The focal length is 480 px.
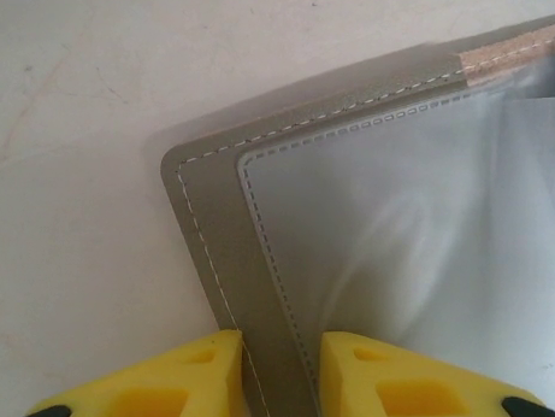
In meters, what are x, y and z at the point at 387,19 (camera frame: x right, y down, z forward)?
(0.020, -0.035, 0.085)

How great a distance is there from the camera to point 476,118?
8.8cm

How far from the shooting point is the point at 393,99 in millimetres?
87

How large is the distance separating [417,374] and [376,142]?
4.0 cm

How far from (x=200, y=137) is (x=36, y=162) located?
30mm

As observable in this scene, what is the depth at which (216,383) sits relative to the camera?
0.231 ft

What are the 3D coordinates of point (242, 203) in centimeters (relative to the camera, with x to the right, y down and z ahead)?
(-0.6, -0.1, 8.8)

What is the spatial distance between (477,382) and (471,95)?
50mm

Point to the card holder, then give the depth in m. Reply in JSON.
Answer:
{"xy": [217, 213], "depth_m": 0.089}

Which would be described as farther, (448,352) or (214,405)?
(448,352)

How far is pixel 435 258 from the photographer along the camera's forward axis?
91 millimetres

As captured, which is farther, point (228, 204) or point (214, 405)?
point (228, 204)

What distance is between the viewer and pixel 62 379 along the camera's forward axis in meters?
0.093

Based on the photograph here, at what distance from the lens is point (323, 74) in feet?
0.283

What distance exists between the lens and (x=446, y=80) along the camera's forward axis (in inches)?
3.42

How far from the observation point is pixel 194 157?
0.087 meters
